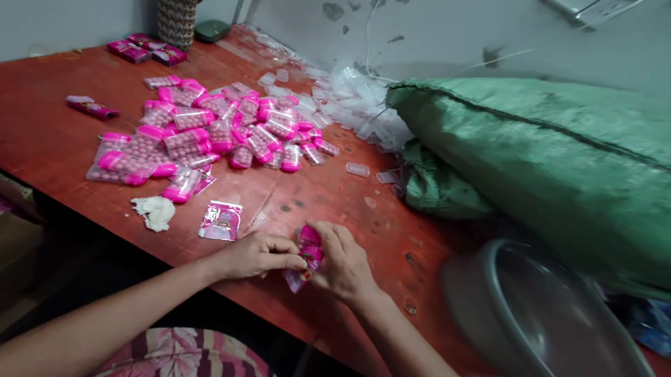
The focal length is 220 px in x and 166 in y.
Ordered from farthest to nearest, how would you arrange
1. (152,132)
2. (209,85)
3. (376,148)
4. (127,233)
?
1. (376,148)
2. (209,85)
3. (152,132)
4. (127,233)

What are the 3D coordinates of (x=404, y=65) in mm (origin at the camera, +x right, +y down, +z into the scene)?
(224, -538, 760)

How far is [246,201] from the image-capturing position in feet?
1.159

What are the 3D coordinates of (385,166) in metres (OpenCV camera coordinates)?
(0.124, -0.082, 0.647)

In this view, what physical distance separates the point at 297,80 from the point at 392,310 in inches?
28.32

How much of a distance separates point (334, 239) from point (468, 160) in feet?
1.292

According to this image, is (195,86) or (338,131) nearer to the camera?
(195,86)

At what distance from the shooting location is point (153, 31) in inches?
14.31

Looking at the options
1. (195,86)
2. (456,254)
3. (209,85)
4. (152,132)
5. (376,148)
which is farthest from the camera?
(376,148)

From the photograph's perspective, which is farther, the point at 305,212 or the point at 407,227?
the point at 407,227

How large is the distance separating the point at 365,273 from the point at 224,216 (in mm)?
212

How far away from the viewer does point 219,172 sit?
349mm

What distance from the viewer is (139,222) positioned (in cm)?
24.5

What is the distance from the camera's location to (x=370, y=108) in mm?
727

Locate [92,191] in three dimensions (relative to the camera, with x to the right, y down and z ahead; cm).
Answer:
(-32.2, 1.3, 22.3)

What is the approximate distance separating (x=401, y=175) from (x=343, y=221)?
282 mm

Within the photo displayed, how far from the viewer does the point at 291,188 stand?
16.97 inches

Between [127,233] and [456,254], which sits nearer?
[127,233]

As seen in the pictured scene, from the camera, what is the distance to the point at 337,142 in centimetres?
59.0

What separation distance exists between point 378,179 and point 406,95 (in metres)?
0.284

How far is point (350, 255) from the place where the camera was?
0.299 metres

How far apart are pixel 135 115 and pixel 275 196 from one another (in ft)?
1.069

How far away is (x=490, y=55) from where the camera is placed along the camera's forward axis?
712mm
